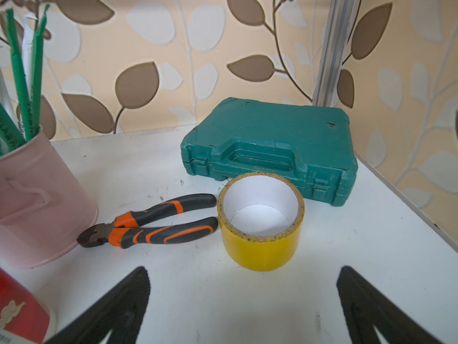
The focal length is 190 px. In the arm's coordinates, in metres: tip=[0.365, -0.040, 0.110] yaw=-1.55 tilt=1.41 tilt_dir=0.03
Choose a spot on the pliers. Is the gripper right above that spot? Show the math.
Pliers: pixel (145, 217)
Going straight down, the gripper lands: below the image
Error right in the image ≈ -0.122 m
Error up in the image ≈ 0.108 m
Image right, in the arm's axes = (cos(yaw), sin(yaw)) = (cos(-1.55), sin(-1.55)) = (0.021, -1.000)
Image up, in the arm's axes = (-sin(yaw), cos(yaw)) = (1.000, 0.021)
Move = error right × image right + error up × image up = -0.122 × (0.021, -1.000) + 0.108 × (1.000, 0.021) = (0.105, 0.124) m
Goal = tip + move = (0.365, -0.040) + (0.105, 0.124) = (0.470, 0.084) m
Distance to move = √(0.105² + 0.124²) = 0.162 m
Lined up (within 0.02 m)? 0.162 ≥ 0.02, so no
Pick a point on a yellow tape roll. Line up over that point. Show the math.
Yellow tape roll: pixel (262, 220)
Going straight down, the gripper lands: below the image
Error right in the image ≈ 0.019 m
Error up in the image ≈ 0.110 m
Image right, in the arm's axes = (cos(yaw), sin(yaw)) = (cos(-1.55), sin(-1.55)) = (0.021, -1.000)
Image up, in the arm's axes = (-sin(yaw), cos(yaw)) = (1.000, 0.021)
Move = error right × image right + error up × image up = 0.019 × (0.021, -1.000) + 0.110 × (1.000, 0.021) = (0.110, -0.017) m
Goal = tip + move = (0.365, -0.040) + (0.110, -0.017) = (0.475, -0.057) m
Distance to move = √(0.110² + (-0.017)²) = 0.111 m
Lined up before moving (within 0.02 m)? 0.111 ≥ 0.02, so no
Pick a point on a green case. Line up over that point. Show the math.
Green case: pixel (269, 148)
Going straight down, the gripper lands: below the image
Error right in the image ≈ 0.035 m
Error up in the image ≈ 0.187 m
Image right, in the arm's axes = (cos(yaw), sin(yaw)) = (cos(-1.55), sin(-1.55)) = (0.021, -1.000)
Image up, in the arm's axes = (-sin(yaw), cos(yaw)) = (1.000, 0.021)
Move = error right × image right + error up × image up = 0.035 × (0.021, -1.000) + 0.187 × (1.000, 0.021) = (0.188, -0.031) m
Goal = tip + move = (0.365, -0.040) + (0.188, -0.031) = (0.553, -0.071) m
Distance to move = √(0.188² + (-0.031)²) = 0.191 m
Lined up before moving (within 0.02 m)? 0.191 ≥ 0.02, so no
